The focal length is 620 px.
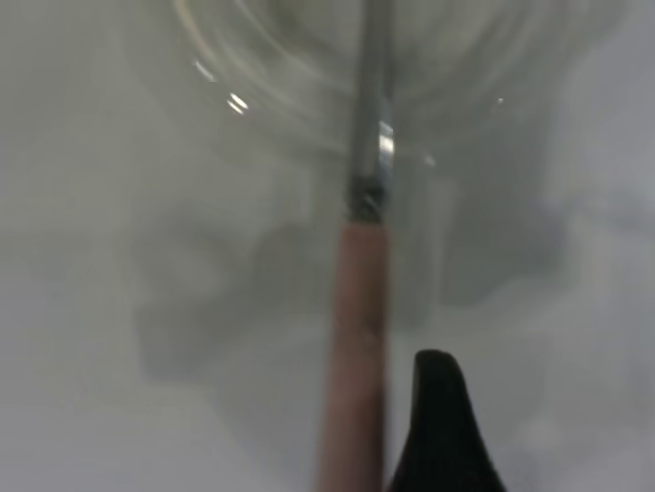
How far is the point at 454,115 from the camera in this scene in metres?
0.139

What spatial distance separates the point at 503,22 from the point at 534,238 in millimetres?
50

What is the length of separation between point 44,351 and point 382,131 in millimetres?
99

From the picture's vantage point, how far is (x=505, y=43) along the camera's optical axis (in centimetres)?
13.3

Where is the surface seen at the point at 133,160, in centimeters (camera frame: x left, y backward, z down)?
(4.4, -14.0, -2.1)

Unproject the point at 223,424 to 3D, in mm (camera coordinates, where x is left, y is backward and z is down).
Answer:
(30, -168, 46)

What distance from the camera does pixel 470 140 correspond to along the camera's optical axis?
141 millimetres

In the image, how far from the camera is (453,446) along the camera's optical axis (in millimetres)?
91

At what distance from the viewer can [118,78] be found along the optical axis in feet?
0.436

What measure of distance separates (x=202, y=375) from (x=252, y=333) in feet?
0.059

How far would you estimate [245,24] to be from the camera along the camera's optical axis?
0.130 metres

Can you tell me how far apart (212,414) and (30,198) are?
2.76 inches

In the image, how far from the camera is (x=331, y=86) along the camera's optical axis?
13.5 cm

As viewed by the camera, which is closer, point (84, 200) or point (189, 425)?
point (84, 200)

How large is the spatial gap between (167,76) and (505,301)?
95 mm

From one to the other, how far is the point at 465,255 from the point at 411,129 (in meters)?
0.034

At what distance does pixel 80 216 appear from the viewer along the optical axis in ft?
0.473

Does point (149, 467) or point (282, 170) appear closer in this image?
point (282, 170)

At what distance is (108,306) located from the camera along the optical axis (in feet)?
0.503

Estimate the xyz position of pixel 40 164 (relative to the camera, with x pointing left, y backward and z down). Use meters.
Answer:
(0.065, -0.139, -0.020)
